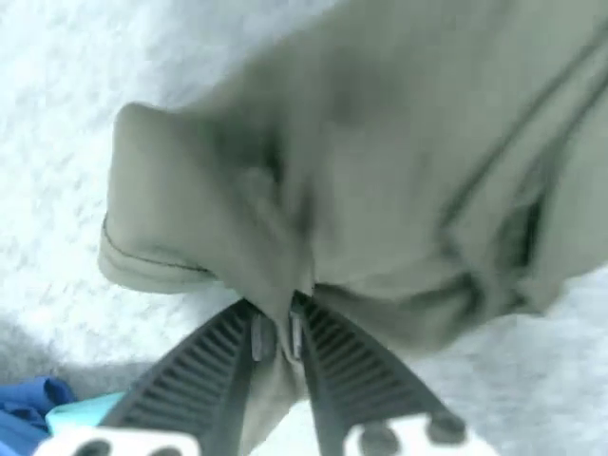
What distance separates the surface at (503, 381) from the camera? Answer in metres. 0.212
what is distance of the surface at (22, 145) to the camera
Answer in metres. 0.185
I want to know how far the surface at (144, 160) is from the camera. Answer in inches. 5.0
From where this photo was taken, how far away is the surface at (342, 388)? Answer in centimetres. 9.0
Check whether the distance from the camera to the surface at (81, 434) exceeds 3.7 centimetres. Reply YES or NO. YES
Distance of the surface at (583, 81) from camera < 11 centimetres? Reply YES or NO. NO
